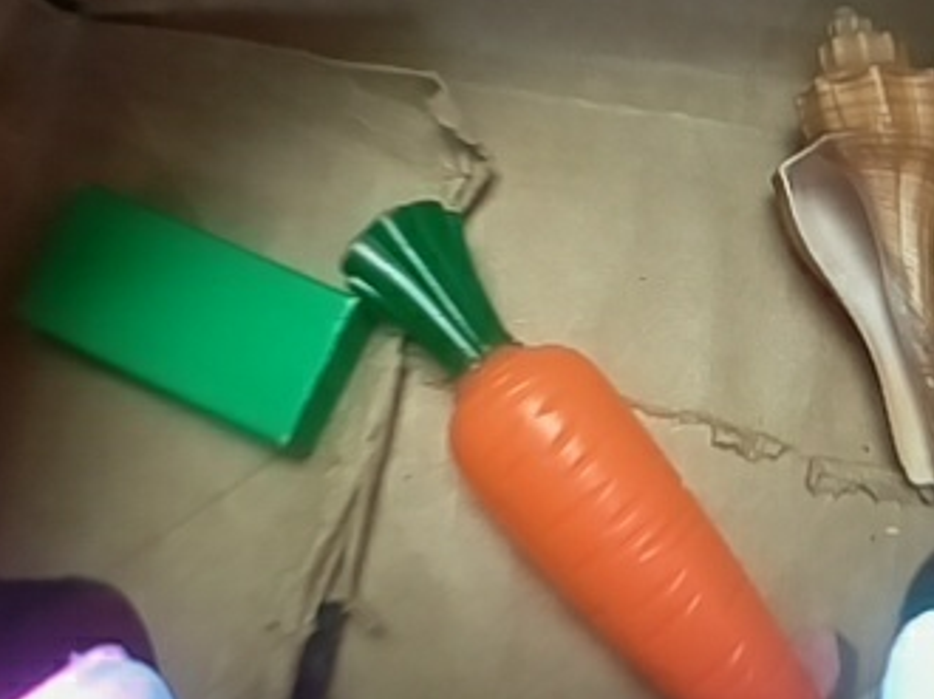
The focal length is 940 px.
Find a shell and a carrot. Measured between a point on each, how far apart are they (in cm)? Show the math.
Shell: at (864, 196), depth ≈ 16.3 cm
Carrot: at (558, 454), depth ≈ 14.9 cm
Gap in the image plane ≈ 7.0 cm
Depth gap = 16.3 - 14.9 = 1.4 cm
Straight-line distance = √(gap in the image plane² + depth gap²) = √(7.0² + 1.4²) = 7.1 cm
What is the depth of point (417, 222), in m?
0.166
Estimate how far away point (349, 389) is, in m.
0.173
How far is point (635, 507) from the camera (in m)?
0.147
